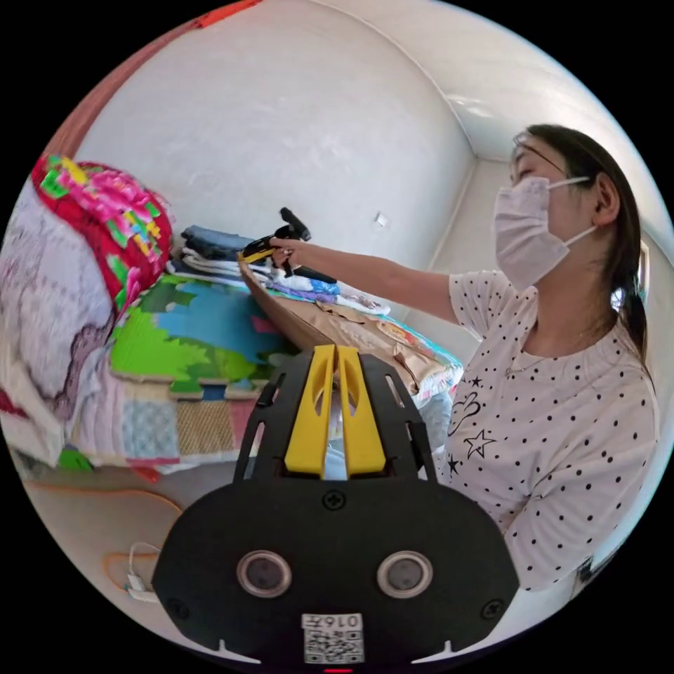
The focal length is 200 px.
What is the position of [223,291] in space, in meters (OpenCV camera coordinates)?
(-0.410, -0.186, 0.625)

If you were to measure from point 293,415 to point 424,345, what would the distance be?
110.5 centimetres

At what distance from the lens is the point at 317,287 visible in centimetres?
101.2

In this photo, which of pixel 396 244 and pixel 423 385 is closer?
pixel 423 385

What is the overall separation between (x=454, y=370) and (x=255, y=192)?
4.855 feet

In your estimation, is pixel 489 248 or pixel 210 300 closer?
pixel 210 300

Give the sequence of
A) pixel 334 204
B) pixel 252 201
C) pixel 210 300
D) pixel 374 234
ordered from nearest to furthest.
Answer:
pixel 210 300 → pixel 252 201 → pixel 334 204 → pixel 374 234

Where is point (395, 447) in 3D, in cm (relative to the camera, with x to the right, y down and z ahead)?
(2.1, 3.8, 6.5)

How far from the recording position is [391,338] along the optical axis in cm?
87.4

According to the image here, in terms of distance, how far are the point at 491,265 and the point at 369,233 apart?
1431 mm

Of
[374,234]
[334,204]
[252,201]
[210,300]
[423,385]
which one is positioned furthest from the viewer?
[374,234]

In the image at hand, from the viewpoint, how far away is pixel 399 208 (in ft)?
4.877

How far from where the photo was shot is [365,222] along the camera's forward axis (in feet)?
4.594

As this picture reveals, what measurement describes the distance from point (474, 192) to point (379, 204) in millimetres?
1656

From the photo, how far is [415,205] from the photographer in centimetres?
154.7

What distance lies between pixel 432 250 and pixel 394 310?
34.74 inches

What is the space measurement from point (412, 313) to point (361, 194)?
60.82 inches

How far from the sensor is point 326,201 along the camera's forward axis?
3.758 ft

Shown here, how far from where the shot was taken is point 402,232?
166.5 cm

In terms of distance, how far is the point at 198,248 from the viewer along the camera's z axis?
0.572 metres

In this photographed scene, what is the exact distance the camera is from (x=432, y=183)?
4.905 ft

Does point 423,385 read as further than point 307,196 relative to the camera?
No

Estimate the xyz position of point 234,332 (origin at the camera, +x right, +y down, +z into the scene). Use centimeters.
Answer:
(-23.8, -2.5, 41.6)
